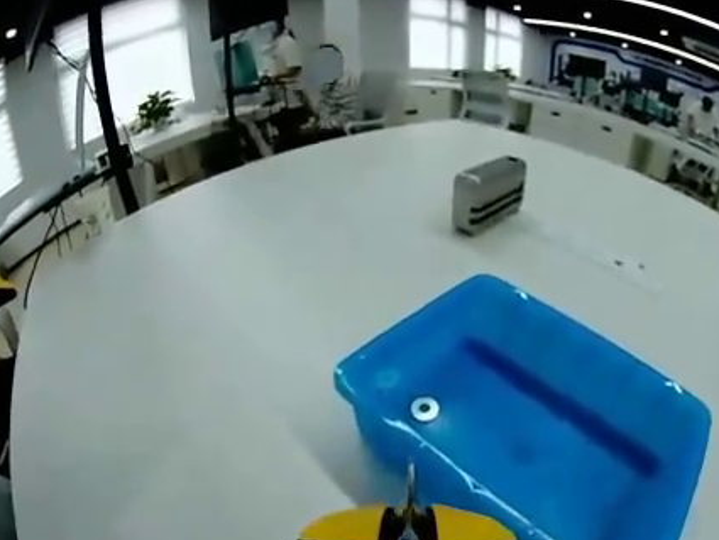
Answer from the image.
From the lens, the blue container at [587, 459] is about 147mm away.
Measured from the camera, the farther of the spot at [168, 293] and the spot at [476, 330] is the spot at [168, 293].
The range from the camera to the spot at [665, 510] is 84mm.
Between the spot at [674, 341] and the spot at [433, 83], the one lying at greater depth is the spot at [433, 83].
